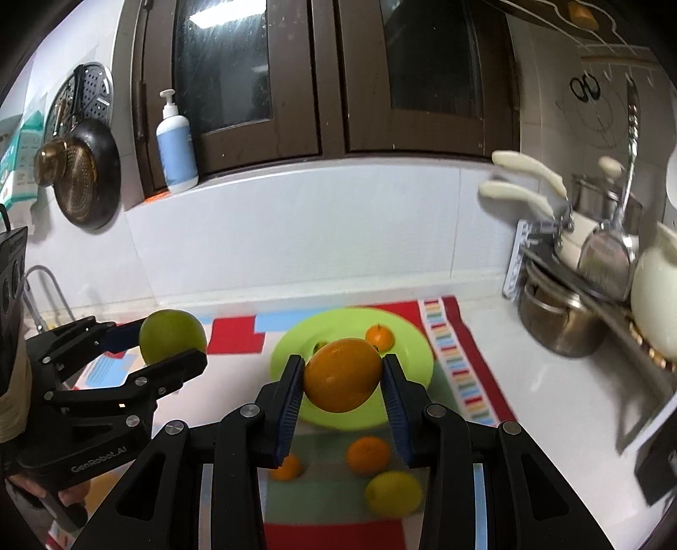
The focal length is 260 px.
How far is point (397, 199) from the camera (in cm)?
38.1
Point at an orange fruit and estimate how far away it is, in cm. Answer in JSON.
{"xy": [342, 375], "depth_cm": 10.2}
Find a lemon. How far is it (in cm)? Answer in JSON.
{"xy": [393, 495], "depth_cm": 16.6}
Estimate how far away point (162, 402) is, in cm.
29.4
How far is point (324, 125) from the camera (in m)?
0.37
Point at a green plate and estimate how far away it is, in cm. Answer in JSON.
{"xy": [332, 325], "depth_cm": 41.3}
